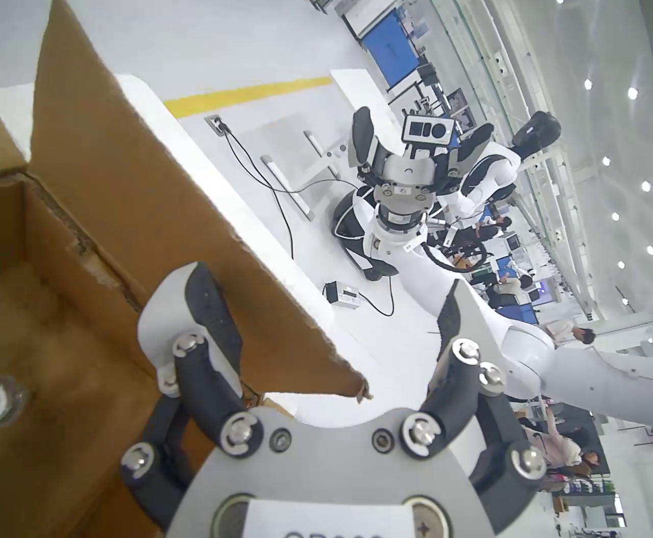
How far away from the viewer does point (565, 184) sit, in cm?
In this image, the depth of point (565, 184) is roughly 531.6 cm.

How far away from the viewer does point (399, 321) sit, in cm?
In this image, the depth of point (399, 321) is roughly 218.8 cm.

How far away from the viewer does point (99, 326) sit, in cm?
In this image, the depth of point (99, 326) is roughly 23.1 cm.

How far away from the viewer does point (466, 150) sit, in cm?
In this image, the depth of point (466, 150) is roughly 23.0 cm.

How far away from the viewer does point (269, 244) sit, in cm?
In this image, the depth of point (269, 244) is roughly 49.3 cm.

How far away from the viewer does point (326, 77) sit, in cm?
In this image, the depth of point (326, 77) is roughly 297.9 cm.

